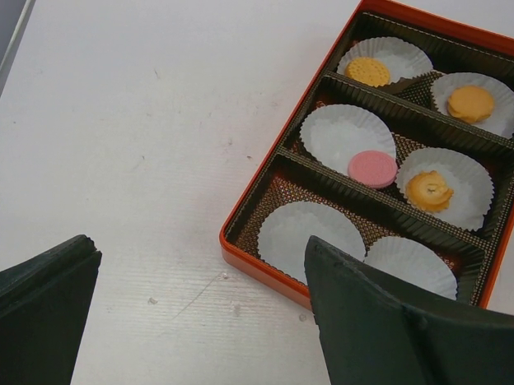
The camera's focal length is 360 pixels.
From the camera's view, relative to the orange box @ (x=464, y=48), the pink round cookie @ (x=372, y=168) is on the left.
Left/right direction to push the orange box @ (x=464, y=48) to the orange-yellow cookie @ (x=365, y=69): left.
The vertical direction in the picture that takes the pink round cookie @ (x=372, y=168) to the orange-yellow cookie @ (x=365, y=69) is up.
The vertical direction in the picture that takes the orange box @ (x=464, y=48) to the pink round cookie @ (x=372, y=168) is down.
